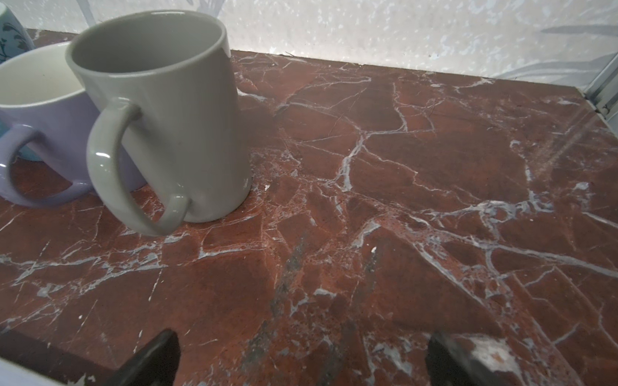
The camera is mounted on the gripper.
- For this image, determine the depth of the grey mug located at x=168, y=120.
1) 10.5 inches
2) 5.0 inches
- 2
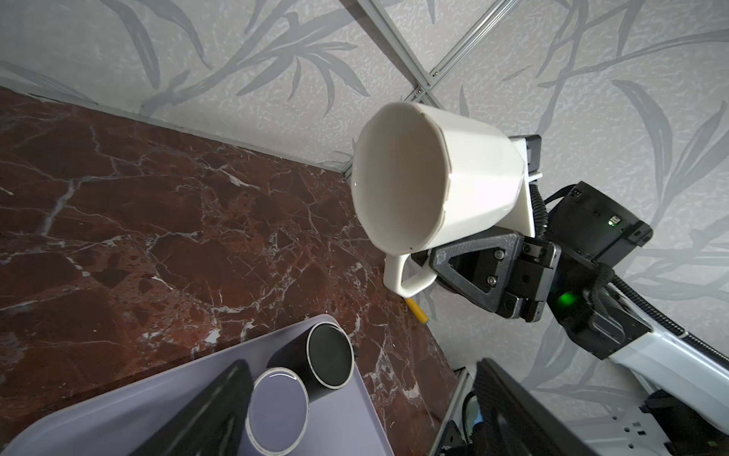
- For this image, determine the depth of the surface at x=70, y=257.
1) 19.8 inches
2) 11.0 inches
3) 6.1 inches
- 2
